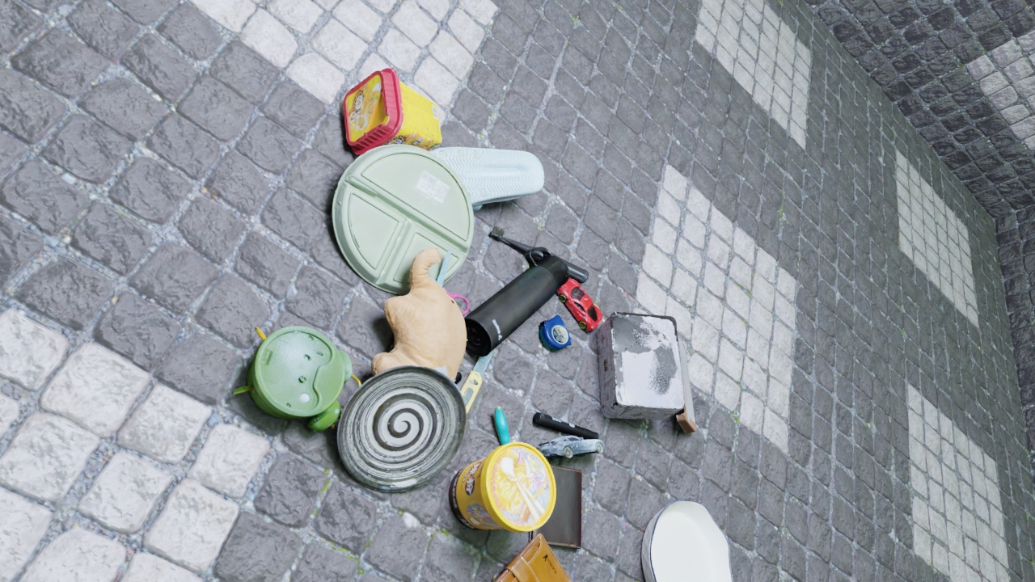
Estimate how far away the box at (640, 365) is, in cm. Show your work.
Edge pixels: (645, 314), (645, 419)
True span across the line of sight ~ 19.0 cm
Apparent span = 419 - 314 = 105 px
Focal length ~ 740 px
Depth = focal length * true span / apparent span = 740 * 19.0 / 105 = 133.9 cm
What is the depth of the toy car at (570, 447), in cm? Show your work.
Edge pixels: (537, 447), (605, 446)
True span across the line of sight ~ 10.9 cm
Apparent span = sqrt((605 - 537)**2 + (447 - 446)**2) = 68 px
Depth = focal length * true span / apparent span = 740 * 10.9 / 68 = 118.6 cm
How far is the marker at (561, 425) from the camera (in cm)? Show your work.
Edge pixels: (532, 416), (597, 438)
True span across the line of sight ~ 11.3 cm
Apparent span = sqrt((597 - 532)**2 + (438 - 416)**2) = 69 px
Depth = focal length * true span / apparent span = 740 * 11.3 / 69 = 121.2 cm
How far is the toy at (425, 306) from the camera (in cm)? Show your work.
Edge pixels: (437, 249), (412, 366)
True span across the line of sight ~ 17.1 cm
Apparent span = sqrt((437 - 412)**2 + (366 - 249)**2) = 120 px
Depth = focal length * true span / apparent span = 740 * 17.1 / 120 = 105.5 cm
